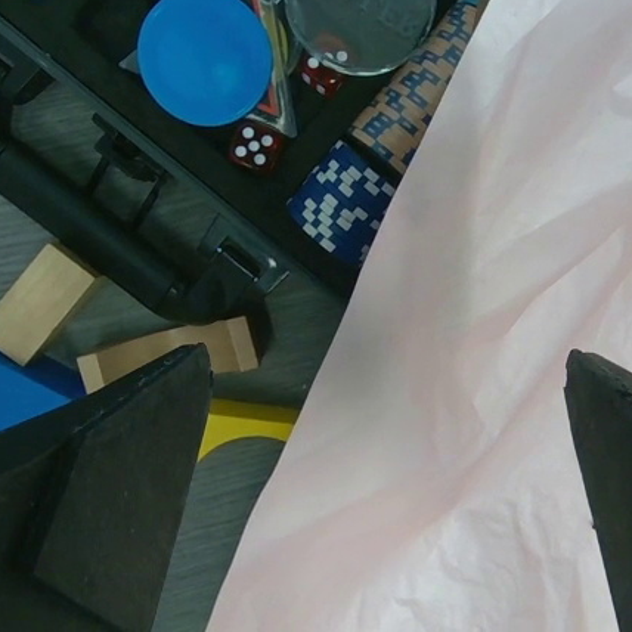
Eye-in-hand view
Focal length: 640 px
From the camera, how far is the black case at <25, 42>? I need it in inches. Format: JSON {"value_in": 9.2}
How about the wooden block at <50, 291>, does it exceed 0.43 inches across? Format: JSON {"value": true}
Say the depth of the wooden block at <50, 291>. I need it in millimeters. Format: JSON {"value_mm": 271}
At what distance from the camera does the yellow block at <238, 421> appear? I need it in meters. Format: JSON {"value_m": 0.290}
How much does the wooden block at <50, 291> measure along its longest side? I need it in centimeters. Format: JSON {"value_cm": 5.2}
